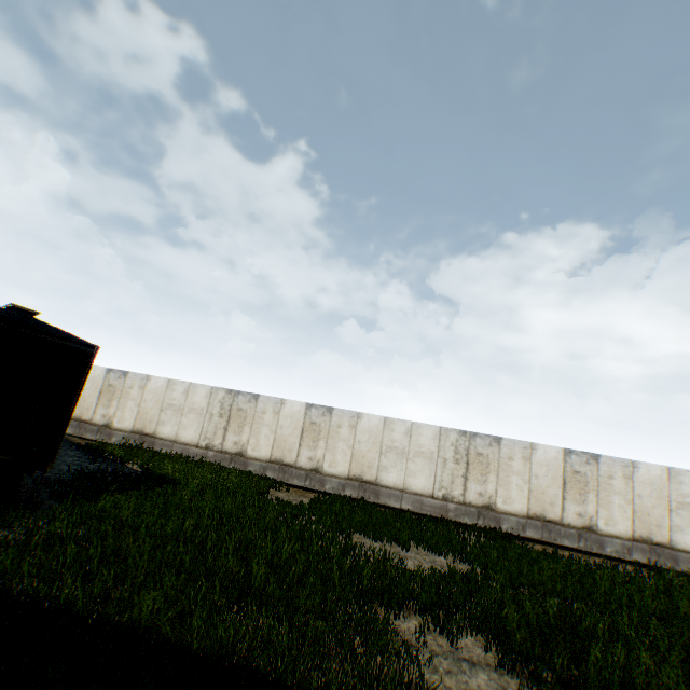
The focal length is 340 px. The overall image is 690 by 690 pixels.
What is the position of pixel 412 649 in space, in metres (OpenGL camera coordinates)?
(1.02, -4.62, -5.23)

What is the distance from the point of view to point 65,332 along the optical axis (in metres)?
8.59

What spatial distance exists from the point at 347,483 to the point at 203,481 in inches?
235

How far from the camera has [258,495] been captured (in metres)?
11.8

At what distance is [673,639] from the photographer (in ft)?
22.7

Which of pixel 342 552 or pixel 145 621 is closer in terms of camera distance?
pixel 145 621

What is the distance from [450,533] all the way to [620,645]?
5.86 meters

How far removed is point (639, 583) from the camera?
9.70m

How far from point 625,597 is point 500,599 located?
3.73 metres

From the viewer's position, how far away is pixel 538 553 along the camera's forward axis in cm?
1143

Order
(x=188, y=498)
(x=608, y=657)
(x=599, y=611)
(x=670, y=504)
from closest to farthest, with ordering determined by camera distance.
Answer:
(x=608, y=657) → (x=599, y=611) → (x=188, y=498) → (x=670, y=504)

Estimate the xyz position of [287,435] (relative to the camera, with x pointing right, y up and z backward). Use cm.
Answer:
(-266, -416, -1594)

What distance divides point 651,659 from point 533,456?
860cm

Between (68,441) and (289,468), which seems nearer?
(289,468)

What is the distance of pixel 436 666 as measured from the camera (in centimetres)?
529

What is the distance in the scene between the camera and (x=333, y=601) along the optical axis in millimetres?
6434

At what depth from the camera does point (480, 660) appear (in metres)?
5.64

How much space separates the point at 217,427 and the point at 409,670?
44.1 feet

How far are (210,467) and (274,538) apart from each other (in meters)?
7.10

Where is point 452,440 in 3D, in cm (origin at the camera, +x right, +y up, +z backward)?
(460, -409, -1480)

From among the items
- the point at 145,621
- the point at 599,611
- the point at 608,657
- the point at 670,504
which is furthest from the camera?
the point at 670,504

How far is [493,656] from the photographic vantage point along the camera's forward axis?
5824mm
